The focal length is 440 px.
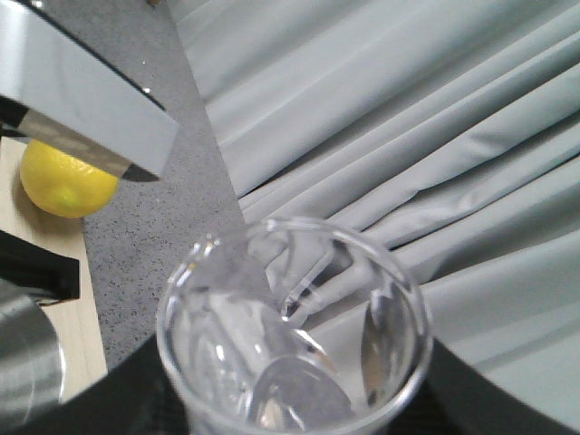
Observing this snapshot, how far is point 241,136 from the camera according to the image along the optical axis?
0.72 meters

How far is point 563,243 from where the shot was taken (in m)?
0.49

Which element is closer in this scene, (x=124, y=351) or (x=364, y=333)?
(x=364, y=333)

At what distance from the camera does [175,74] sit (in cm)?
71.5

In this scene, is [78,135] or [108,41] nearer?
[78,135]

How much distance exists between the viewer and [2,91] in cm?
10.0

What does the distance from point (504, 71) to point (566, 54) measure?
69 millimetres

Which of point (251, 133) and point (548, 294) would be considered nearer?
point (548, 294)

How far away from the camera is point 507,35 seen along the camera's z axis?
0.59m

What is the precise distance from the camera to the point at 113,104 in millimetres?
122

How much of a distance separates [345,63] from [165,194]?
0.33m

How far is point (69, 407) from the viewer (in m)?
0.07

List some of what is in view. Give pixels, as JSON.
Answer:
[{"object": "beaker", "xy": [294, 335]}]

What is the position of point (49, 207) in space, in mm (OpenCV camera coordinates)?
(-171, -1, 313)

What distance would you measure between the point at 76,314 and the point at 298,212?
36.3 centimetres

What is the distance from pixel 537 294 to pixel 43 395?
0.52 m

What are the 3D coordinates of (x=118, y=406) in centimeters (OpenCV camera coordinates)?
(-2.7, 3.0, 6.8)

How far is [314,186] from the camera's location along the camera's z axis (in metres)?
0.63
